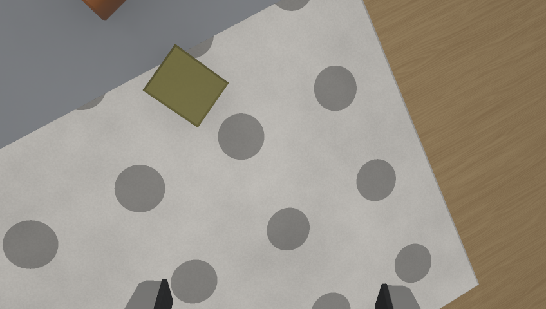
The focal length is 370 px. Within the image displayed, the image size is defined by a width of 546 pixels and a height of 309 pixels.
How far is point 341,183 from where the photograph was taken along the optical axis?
0.197 m

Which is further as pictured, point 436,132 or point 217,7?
point 436,132

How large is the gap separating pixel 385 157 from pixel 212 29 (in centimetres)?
11.0

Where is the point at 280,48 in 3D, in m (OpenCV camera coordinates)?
(0.004, -0.052, 0.183)

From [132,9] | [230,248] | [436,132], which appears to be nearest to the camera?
[132,9]

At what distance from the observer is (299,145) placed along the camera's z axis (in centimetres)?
19.0

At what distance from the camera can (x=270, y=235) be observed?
19.3 cm

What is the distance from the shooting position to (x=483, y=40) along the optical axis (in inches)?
36.36

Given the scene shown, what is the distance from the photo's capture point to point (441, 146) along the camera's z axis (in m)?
0.933

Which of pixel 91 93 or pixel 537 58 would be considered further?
pixel 537 58

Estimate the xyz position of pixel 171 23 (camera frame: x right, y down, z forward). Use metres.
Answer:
(-0.047, -0.060, 0.172)

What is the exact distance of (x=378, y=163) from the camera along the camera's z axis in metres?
0.200

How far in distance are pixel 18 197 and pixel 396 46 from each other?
865mm

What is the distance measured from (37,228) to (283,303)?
4.93 inches

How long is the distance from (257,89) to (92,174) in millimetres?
87

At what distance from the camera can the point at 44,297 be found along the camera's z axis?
0.174 metres

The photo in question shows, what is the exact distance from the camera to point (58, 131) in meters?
0.168
